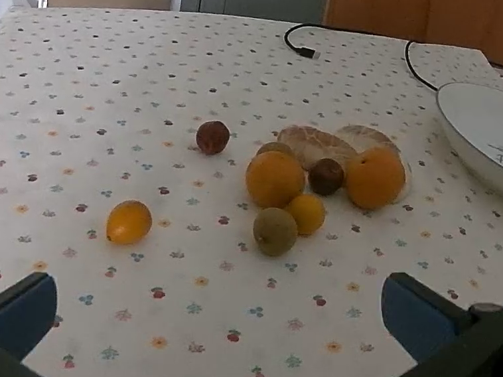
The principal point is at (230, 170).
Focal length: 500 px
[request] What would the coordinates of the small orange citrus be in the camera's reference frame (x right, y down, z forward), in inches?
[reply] (-2.1, 1.3, 10.5)
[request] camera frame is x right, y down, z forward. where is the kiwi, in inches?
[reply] (1.1, 1.5, 10.9)
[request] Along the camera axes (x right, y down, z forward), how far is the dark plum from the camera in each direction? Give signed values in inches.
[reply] (2.7, 0.4, 13.1)
